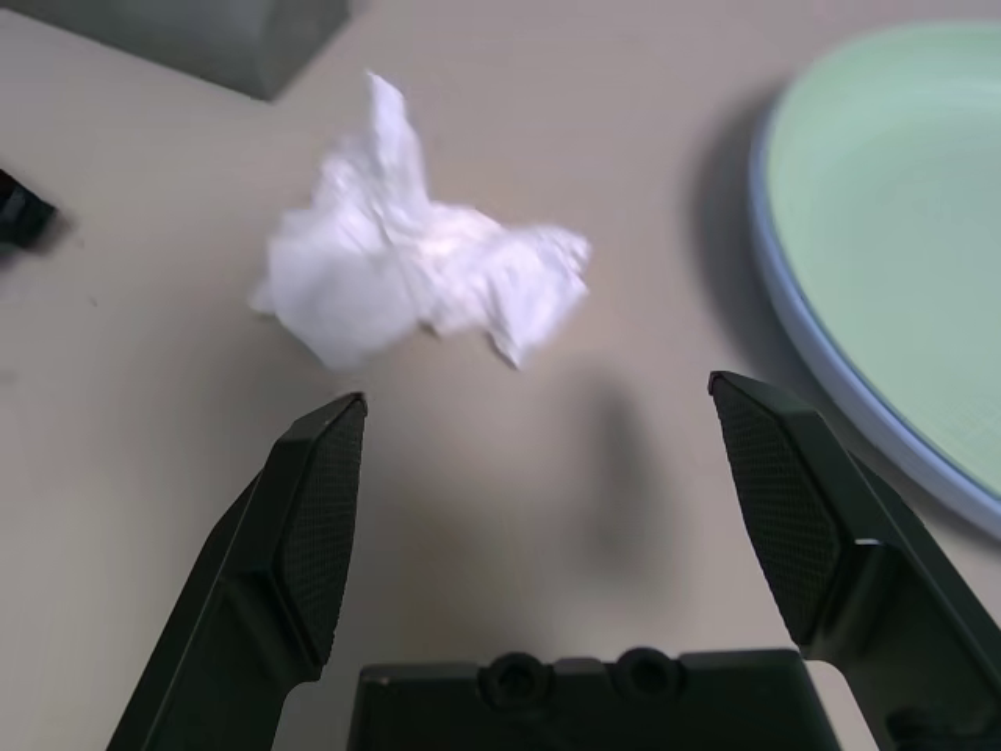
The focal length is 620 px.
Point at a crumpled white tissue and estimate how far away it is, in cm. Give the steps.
Location: (413, 274)
Opposite edges: (316, 191), (526, 356)
Size in pixels = sqrt((526 - 316)^2 + (356 - 191)^2) = 267 px
Real size: about 7.0 cm
Distance from the camera = focal length * real size / size in pixels = 620 * 7.0 / 267 = 16.3 cm
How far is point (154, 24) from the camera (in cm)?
19.8
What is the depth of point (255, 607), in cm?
8.1
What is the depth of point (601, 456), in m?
0.153
